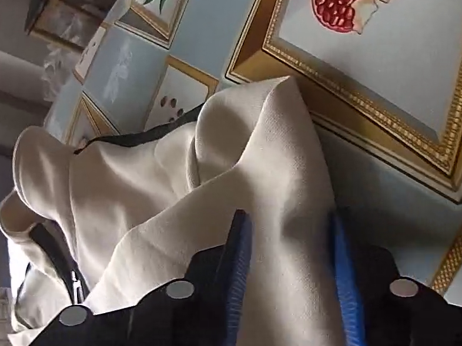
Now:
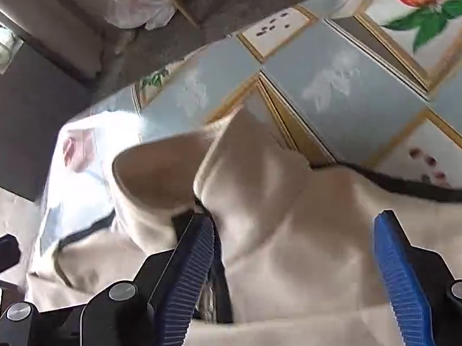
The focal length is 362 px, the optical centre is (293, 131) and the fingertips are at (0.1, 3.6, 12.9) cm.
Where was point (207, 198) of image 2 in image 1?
[32, 206]
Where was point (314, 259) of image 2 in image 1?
[101, 227]
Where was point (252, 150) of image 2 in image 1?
[33, 155]
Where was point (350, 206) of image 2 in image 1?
[105, 172]
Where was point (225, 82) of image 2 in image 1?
[68, 113]
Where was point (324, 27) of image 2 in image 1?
[113, 30]
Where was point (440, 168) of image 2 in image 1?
[179, 104]
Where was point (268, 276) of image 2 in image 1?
[86, 254]
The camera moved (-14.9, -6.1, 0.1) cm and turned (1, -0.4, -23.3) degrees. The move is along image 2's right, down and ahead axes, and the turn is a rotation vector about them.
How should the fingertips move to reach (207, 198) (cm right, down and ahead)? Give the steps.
In image 1: (32, 206)
Lens distortion: too large to triangulate
Depth by eye ≈ 20.5 cm
Right of the camera ≈ -5.1 cm
Down from the camera ≈ 3.9 cm
From the fingertips = (right, down, depth) - fingertips = (-5.1, 3.9, 20.5) - (0.1, 3.6, 12.9) = (-5.2, 0.3, 7.6) cm
If I closed now, would that point be between the fingertips? no
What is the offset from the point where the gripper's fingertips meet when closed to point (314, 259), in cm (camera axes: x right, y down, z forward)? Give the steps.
In image 1: (101, 227)
Lens distortion: too large to triangulate
Depth by eye ≈ 19.9 cm
Right of the camera ≈ 1.2 cm
Down from the camera ≈ 7.3 cm
From the fingertips = (right, down, depth) - fingertips = (1.2, 7.3, 19.9) - (0.1, 3.6, 12.9) = (1.1, 3.7, 7.0) cm
If I closed now, would that point be between the fingertips? no
